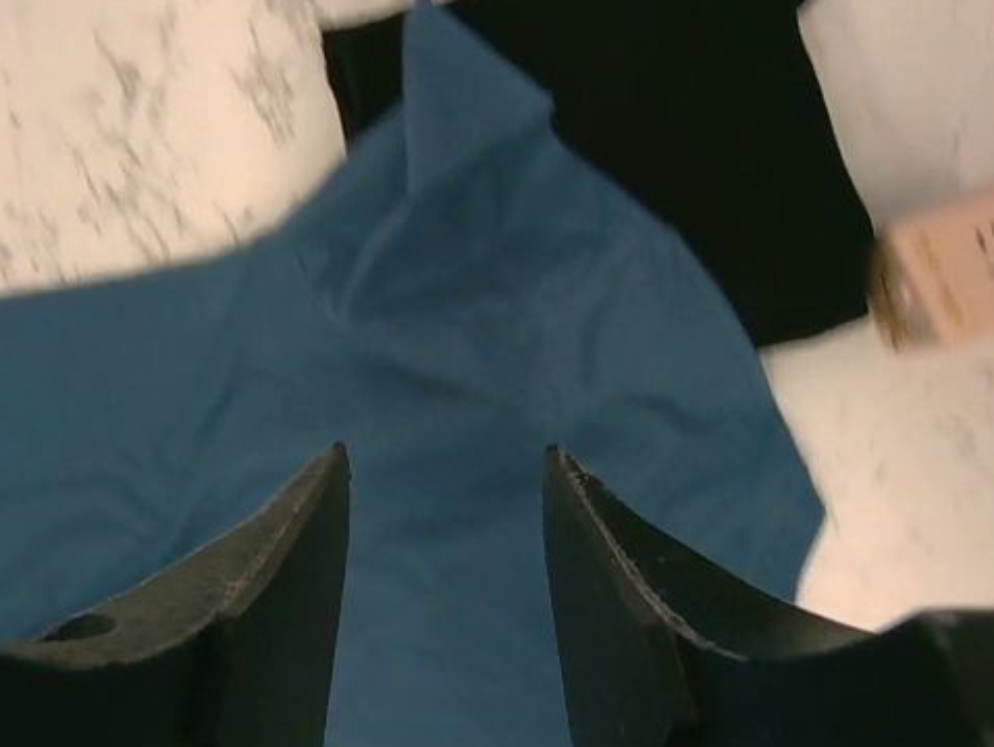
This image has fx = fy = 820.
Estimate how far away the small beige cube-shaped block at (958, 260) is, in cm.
32.9
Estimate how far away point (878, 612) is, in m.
0.372
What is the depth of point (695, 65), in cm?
36.7
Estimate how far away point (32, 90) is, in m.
0.450
